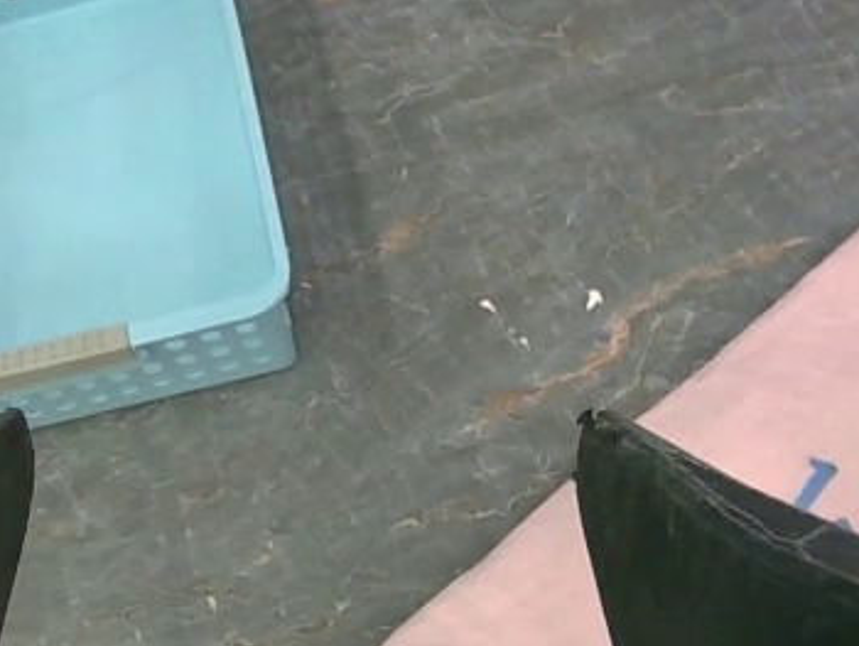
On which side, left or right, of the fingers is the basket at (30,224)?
Left

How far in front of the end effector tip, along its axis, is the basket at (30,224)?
Approx. 267 mm

